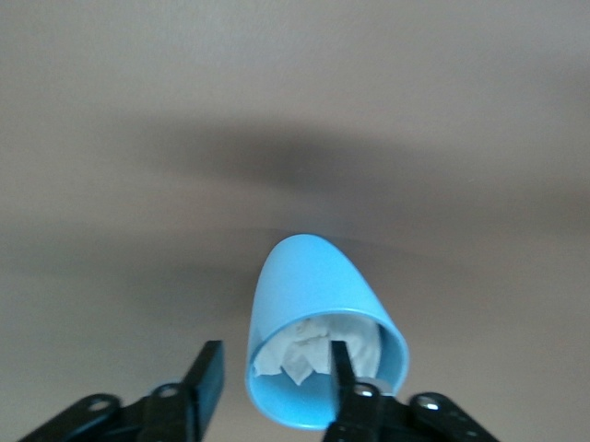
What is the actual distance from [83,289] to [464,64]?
29.9cm

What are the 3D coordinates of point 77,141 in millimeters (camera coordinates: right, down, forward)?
(-133, -51, 214)

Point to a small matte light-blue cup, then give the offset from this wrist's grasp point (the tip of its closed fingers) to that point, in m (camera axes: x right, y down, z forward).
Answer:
(316, 310), offset (0.019, -0.025, -0.008)

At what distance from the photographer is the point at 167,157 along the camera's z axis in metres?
0.224

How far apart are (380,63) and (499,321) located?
0.802 ft

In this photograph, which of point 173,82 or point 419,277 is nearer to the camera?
point 173,82

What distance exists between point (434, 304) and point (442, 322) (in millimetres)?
23

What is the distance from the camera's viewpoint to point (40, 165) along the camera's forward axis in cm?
21.7

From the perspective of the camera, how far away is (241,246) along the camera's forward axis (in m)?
0.255

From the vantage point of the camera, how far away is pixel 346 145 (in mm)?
234

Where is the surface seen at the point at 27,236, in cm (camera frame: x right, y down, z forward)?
(-17.9, 0.7, 23.5)

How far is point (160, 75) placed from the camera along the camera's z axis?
20.5 cm

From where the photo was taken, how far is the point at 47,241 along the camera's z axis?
23.8 centimetres

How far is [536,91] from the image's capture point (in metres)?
0.233

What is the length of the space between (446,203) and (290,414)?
0.177 metres

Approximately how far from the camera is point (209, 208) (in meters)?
0.241

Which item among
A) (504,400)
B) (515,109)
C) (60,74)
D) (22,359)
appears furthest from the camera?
(504,400)

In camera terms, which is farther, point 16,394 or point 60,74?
point 16,394
